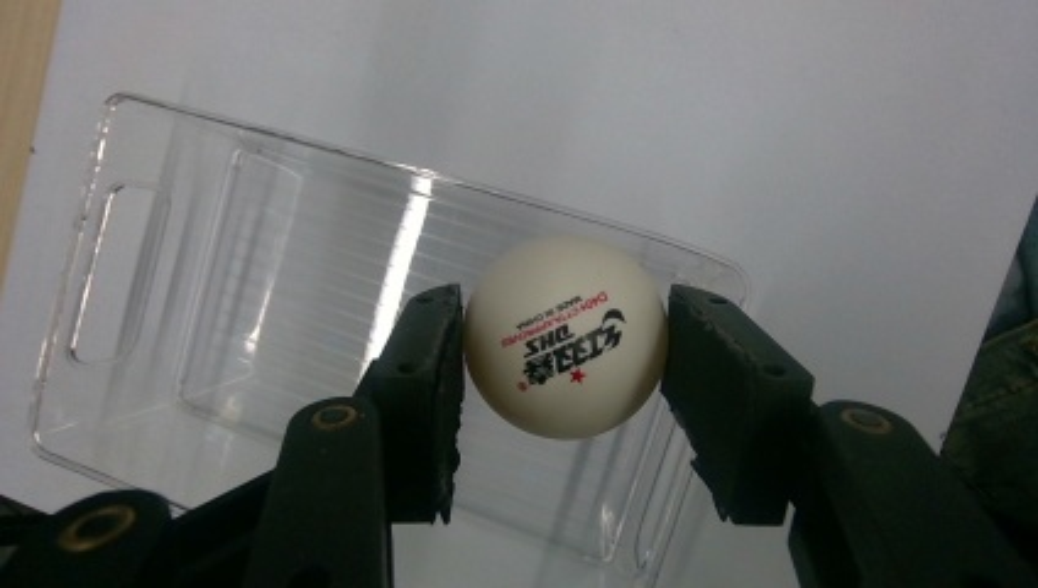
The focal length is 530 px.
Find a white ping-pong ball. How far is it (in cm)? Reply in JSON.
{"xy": [564, 312], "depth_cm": 8.0}
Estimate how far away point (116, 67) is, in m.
0.298
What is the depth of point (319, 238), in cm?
28.3
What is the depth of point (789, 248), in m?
0.251
